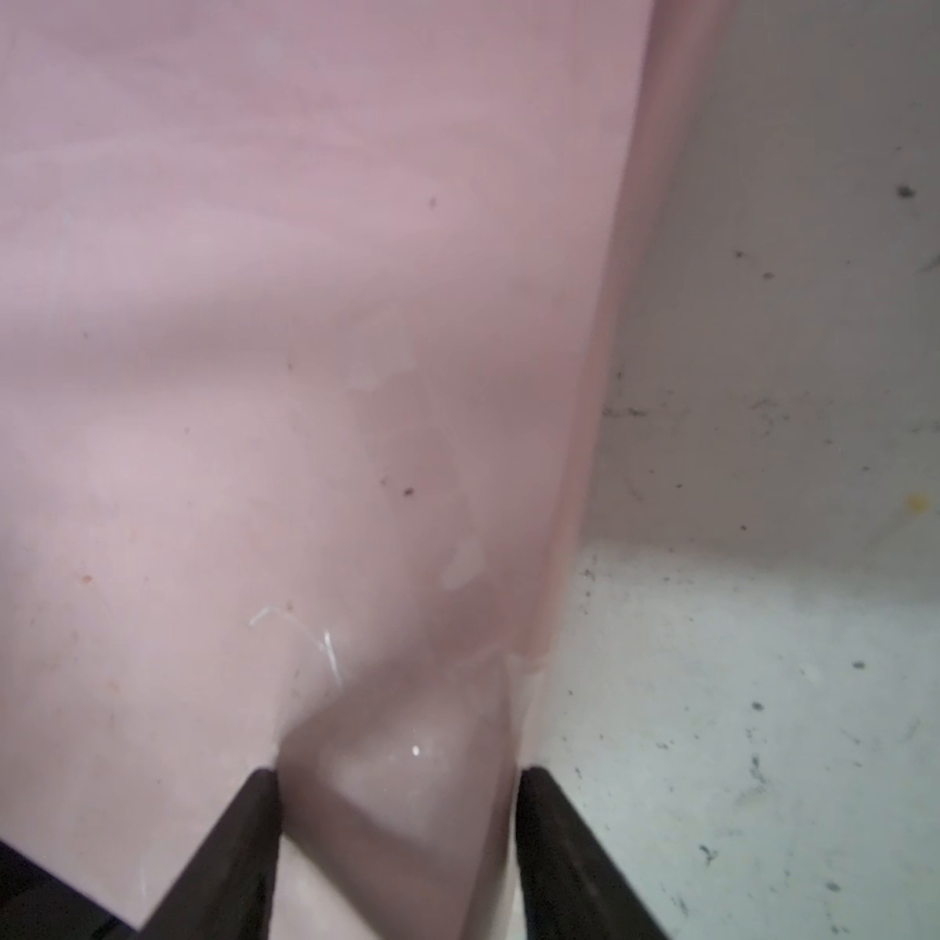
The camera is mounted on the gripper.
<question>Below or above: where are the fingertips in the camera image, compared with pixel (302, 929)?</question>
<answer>above</answer>
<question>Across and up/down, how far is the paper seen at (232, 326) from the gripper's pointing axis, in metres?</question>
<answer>0.026 m to the left and 0.072 m up</answer>
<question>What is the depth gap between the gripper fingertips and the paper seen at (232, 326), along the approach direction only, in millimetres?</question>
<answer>26 mm</answer>
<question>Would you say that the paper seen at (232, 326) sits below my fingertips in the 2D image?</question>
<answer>no</answer>
